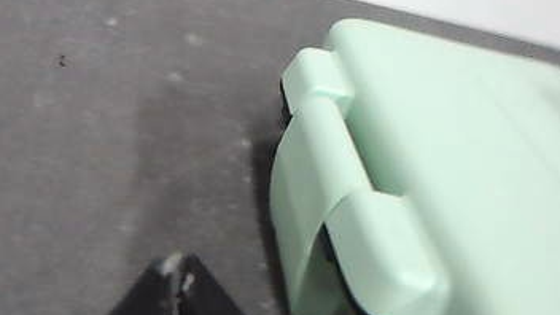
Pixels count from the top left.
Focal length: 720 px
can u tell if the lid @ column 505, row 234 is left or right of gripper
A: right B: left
A
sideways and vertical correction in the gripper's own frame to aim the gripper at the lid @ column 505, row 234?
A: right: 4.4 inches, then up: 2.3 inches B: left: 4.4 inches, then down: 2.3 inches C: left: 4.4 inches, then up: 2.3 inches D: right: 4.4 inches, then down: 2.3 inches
D
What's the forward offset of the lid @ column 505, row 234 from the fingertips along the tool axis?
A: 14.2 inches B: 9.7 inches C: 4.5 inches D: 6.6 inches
C
